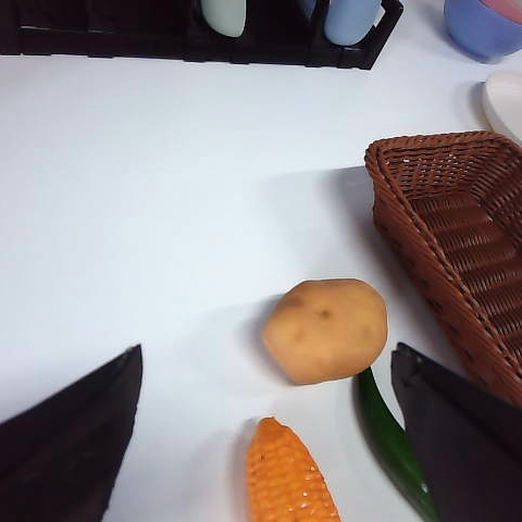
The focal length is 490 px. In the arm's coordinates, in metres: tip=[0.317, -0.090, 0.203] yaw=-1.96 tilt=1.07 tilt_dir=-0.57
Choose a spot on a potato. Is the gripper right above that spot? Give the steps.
Potato: pixel (325, 330)
Spot straight below the gripper: (168, 515)
Offset right in the picture ≈ 0.071 m
Offset up in the picture ≈ 0.090 m
Picture right, in the arm's axes = (cos(yaw), sin(yaw)) = (cos(-1.96), sin(-1.96)) = (-0.379, -0.925)
Picture up, in the arm's axes = (-sin(yaw), cos(yaw)) = (0.925, -0.379)
Move = offset right × picture right + offset up × picture up = 0.071 × (-0.379, -0.925) + 0.090 × (0.925, -0.379) = (0.056, -0.100) m
Target = tip + move = (0.317, -0.090) + (0.056, -0.100) = (0.373, -0.190) m
Length of the move = √(0.056² + (-0.100)²) = 0.115 m
Lined up (within 0.02 m)? 0.115 ≥ 0.02, so no
